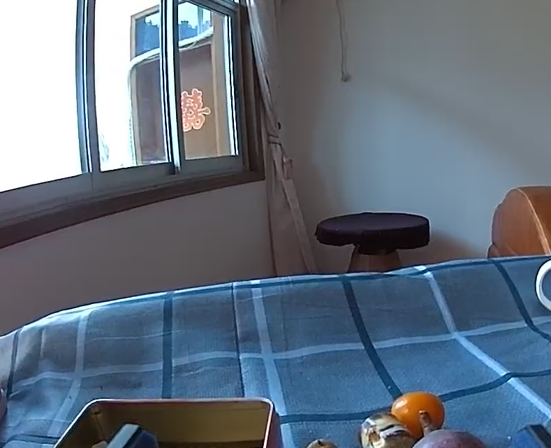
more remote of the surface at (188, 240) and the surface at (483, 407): The surface at (188, 240).
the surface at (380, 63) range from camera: 2.4 m.
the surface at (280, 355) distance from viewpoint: 0.4 m.
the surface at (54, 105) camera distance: 1.3 m.
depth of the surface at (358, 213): 2.4 m.
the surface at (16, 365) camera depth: 0.4 m.
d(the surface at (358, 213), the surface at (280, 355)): 2.1 m.
